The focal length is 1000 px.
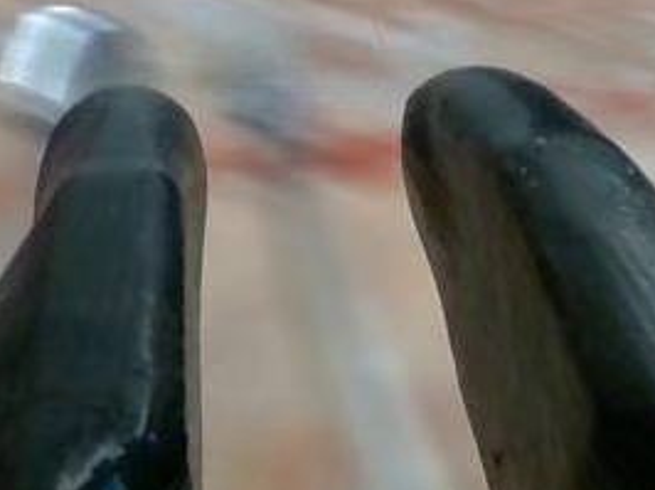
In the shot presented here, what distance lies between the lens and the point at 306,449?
0.201m

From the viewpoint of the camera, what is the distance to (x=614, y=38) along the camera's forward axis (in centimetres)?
37.5

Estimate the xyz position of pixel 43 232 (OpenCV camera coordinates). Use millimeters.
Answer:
(-20, -1, 69)

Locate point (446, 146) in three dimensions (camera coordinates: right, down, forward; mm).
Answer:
(11, -9, 91)

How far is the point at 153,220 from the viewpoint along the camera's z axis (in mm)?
70

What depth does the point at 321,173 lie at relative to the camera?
29.0cm

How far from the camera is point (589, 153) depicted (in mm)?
77

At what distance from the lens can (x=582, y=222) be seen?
0.069m

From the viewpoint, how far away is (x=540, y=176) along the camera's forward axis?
75mm

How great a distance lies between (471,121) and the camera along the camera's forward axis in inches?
3.43

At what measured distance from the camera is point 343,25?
1.265 feet
